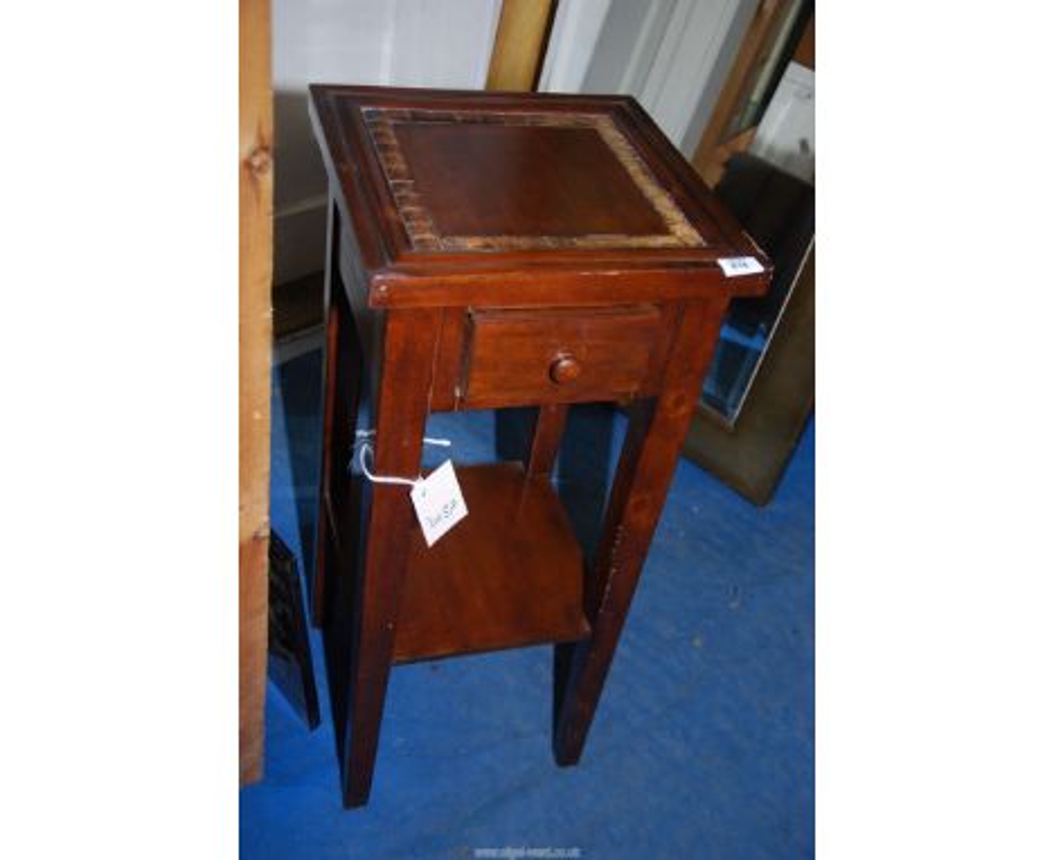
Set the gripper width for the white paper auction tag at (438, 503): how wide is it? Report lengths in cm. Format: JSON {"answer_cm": 5}
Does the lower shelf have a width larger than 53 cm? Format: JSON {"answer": false}
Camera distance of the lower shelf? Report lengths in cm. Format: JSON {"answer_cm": 155}
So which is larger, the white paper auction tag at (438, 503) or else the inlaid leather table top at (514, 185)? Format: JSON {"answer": "inlaid leather table top"}
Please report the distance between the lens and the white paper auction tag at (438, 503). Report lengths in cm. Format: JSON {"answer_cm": 133}
